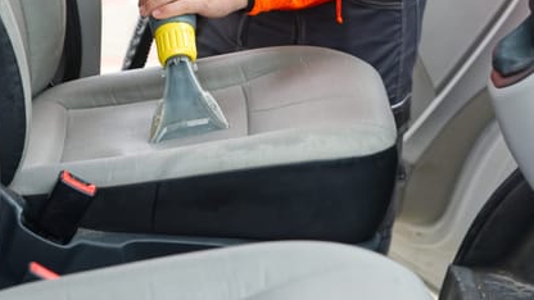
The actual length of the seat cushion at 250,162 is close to 0.5 metres.
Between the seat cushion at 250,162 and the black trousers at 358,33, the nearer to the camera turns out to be the seat cushion.
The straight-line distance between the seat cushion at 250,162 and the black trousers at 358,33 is 0.4 metres.
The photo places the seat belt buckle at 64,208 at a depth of 2.0 metres.
